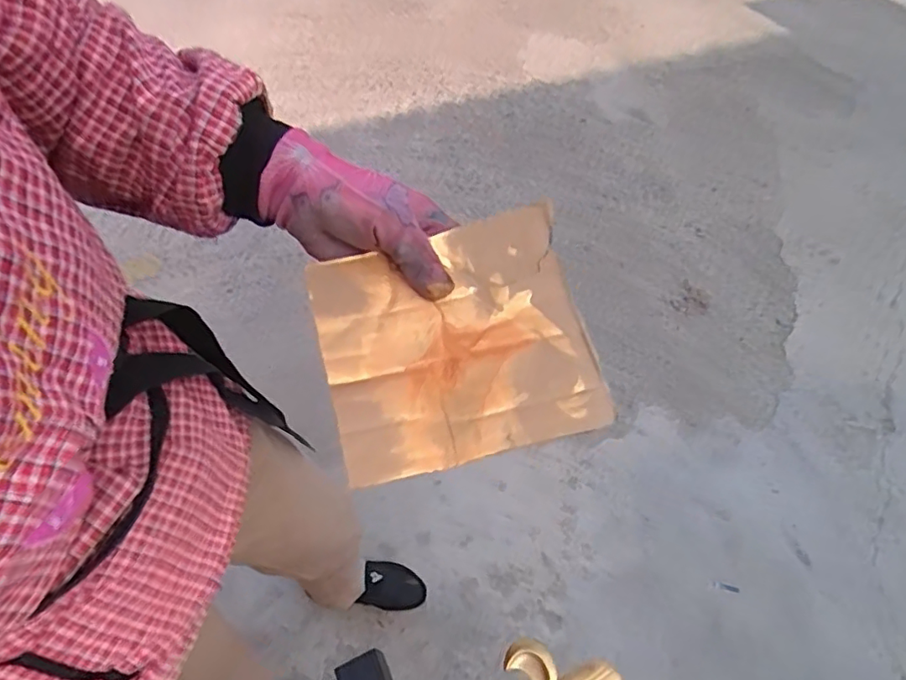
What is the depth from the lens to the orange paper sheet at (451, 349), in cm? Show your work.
Opposite edges: (326, 380), (579, 314)
Physical size parallel to the image plane ≈ 15.1 cm
Size in the image = √((579 - 326)² + (380 - 314)²) = 261 px
Focal length ≈ 570 px
Distance from the camera = focal length · physical size / size in the image = 570 · 15.1 / 261 = 33.0 cm
